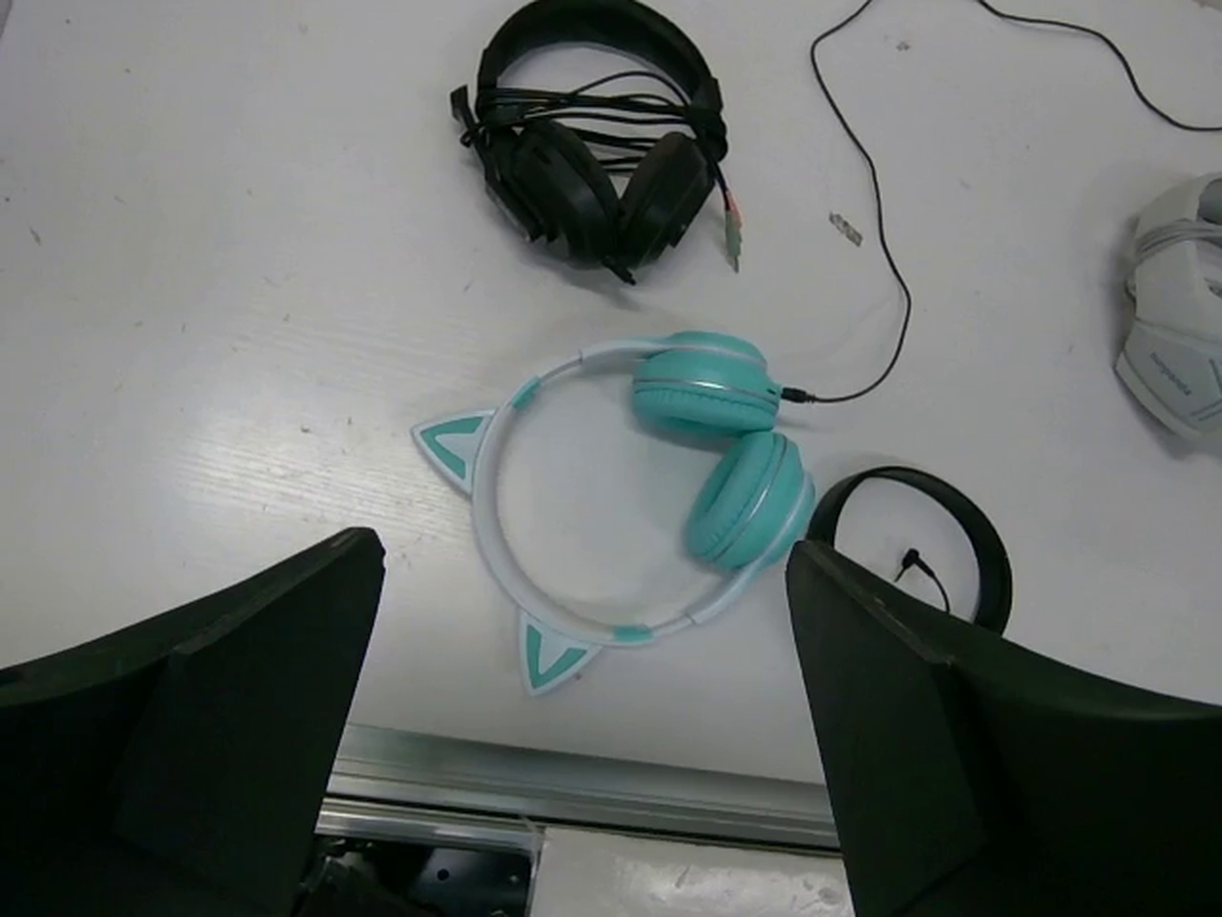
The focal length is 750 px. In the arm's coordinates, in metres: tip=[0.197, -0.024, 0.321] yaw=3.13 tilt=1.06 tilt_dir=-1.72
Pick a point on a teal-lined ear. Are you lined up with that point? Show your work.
Teal-lined ear: at (447, 440)
Spot straight below the gripper: (476, 571)
Gap right in the picture ≈ -0.021 m
Gap up in the picture ≈ 0.076 m
Picture right, in the arm's axes = (cos(yaw), sin(yaw)) = (cos(3.13), sin(3.13)) = (-1.000, 0.012)
Picture up, in the arm's axes = (-sin(yaw), cos(yaw)) = (-0.012, -1.000)
Move = gap right × picture right + gap up × picture up = -0.021 × (-1.000, 0.012) + 0.076 × (-0.012, -1.000) = (0.020, -0.076) m
Target = tip + move = (0.197, -0.024) + (0.020, -0.076) = (0.217, -0.100) m
Distance to move = √(0.020² + (-0.076)²) = 0.079 m
Lined up (within 0.02 m)? 0.079 ≥ 0.02, so no
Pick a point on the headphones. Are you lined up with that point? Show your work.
Headphones: at (554, 186)
Spot straight below the gripper: (476, 571)
Gap right in the picture ≈ 0.030 m
Gap up in the picture ≈ 0.216 m
Picture right, in the arm's axes = (cos(yaw), sin(yaw)) = (cos(3.13), sin(3.13)) = (-1.000, 0.012)
Picture up, in the arm's axes = (-sin(yaw), cos(yaw)) = (-0.012, -1.000)
Move = gap right × picture right + gap up × picture up = 0.030 × (-1.000, 0.012) + 0.216 × (-0.012, -1.000) = (-0.033, -0.216) m
Target = tip + move = (0.197, -0.024) + (-0.033, -0.216) = (0.164, -0.240) m
Distance to move = √((-0.033)² + (-0.216)²) = 0.219 m
Lined up (within 0.02 m)? 0.219 ≥ 0.02, so no
